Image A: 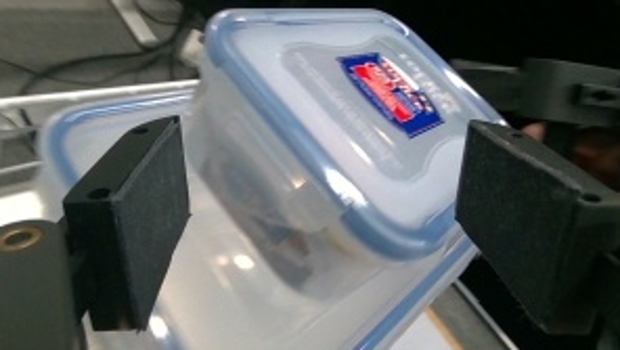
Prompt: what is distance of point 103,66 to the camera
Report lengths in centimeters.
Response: 143

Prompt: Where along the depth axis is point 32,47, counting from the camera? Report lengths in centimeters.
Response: 132

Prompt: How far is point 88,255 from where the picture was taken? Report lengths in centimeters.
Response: 8

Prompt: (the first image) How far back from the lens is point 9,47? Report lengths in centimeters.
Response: 127

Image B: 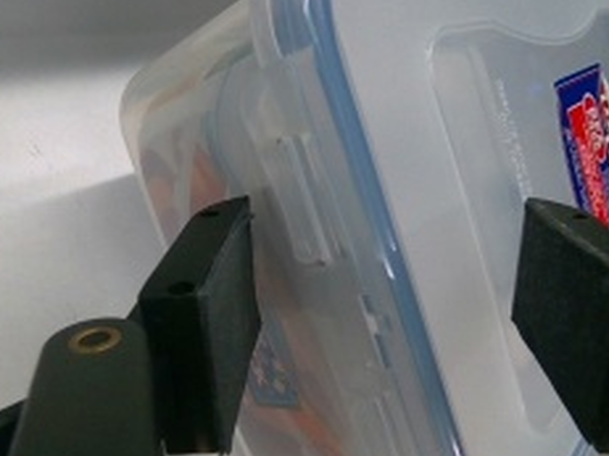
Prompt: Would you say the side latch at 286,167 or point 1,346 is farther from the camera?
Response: point 1,346

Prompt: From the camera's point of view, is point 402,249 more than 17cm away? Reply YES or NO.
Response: NO

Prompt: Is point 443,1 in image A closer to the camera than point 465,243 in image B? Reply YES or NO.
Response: NO

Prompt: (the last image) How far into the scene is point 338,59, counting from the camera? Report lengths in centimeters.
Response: 9

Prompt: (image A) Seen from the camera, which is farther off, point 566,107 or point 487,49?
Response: point 487,49

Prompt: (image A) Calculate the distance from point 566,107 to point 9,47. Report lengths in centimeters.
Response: 148

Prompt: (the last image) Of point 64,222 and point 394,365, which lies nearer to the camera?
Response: point 394,365

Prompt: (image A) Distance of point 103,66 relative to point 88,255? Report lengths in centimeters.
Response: 153

